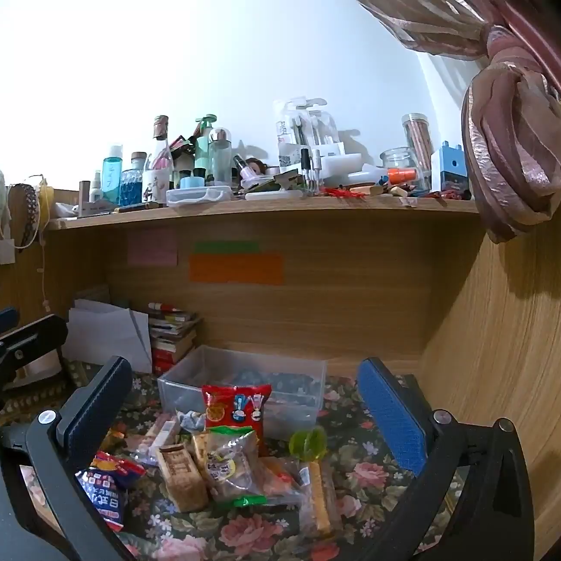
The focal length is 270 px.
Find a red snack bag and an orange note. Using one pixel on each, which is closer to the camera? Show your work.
Red snack bag: at (236, 406), depth ≈ 31.6 cm
Orange note: at (207, 267), depth ≈ 56.2 cm
Comparison: 31.6 < 56.2
Answer: red snack bag
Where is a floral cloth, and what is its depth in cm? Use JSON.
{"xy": [370, 482], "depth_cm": 23.2}
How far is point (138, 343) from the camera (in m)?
0.498
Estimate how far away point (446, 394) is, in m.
0.316
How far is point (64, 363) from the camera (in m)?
0.436
